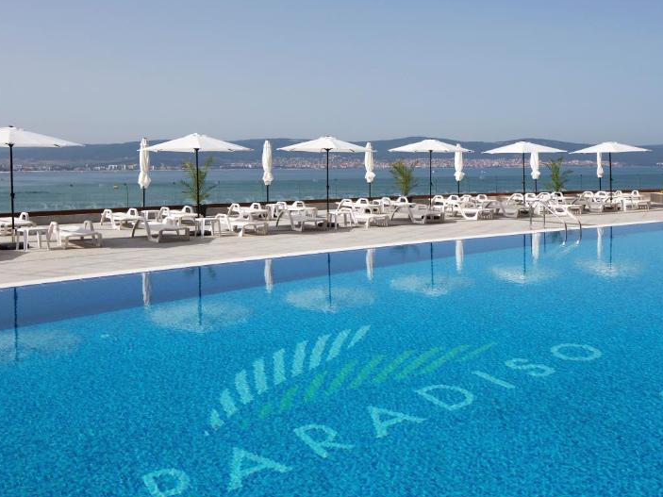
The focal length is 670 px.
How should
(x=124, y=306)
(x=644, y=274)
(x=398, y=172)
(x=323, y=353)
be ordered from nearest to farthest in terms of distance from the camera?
(x=323, y=353) → (x=124, y=306) → (x=644, y=274) → (x=398, y=172)

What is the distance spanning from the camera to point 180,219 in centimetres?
1672

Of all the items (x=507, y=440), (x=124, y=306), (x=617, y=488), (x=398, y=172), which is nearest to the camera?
(x=617, y=488)

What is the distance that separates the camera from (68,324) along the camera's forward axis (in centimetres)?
846

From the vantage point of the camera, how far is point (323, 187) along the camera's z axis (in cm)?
2969

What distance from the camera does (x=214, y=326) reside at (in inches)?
332

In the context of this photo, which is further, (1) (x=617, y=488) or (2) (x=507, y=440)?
(2) (x=507, y=440)

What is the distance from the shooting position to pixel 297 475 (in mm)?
4369

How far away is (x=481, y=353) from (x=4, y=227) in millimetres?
13014

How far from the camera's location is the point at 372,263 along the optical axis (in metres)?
12.8

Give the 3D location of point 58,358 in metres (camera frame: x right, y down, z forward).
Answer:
(-2.90, 1.17, 7.18)

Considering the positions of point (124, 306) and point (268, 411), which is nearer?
point (268, 411)

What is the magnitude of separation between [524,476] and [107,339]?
208 inches

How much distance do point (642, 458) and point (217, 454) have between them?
113 inches

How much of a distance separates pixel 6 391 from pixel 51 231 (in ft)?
30.4

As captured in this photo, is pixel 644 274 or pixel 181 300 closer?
pixel 181 300

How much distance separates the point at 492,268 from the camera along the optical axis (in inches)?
486

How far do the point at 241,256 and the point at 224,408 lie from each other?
7755 millimetres

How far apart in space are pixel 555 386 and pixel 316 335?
9.67ft

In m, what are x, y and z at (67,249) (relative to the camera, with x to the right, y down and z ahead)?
(-5.62, 0.02, 14.39)

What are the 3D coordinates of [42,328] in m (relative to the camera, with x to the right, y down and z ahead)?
(-3.53, 0.98, 8.29)

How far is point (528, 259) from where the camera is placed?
13241 millimetres

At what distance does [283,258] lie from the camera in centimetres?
1305
